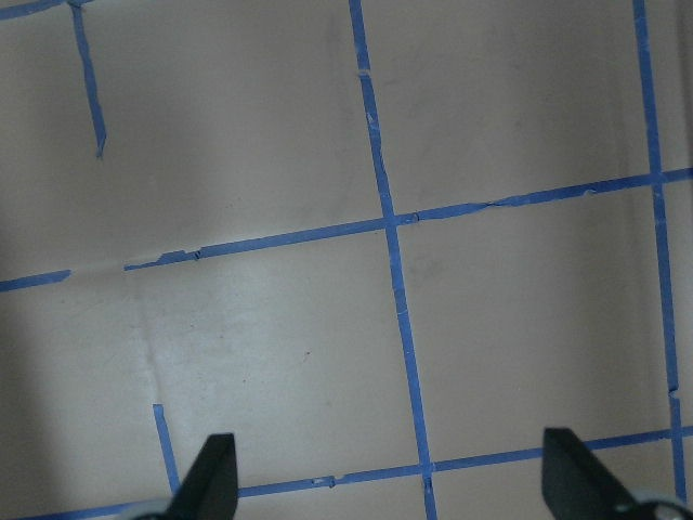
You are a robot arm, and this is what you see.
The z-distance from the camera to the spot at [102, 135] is 45.5 centimeters.
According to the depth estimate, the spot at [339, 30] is 43.6 centimeters from the camera.
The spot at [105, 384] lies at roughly 48.7 centimeters from the camera.
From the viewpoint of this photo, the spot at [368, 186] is 45.4 centimeters away.
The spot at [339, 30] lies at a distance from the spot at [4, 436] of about 50.5 centimeters.
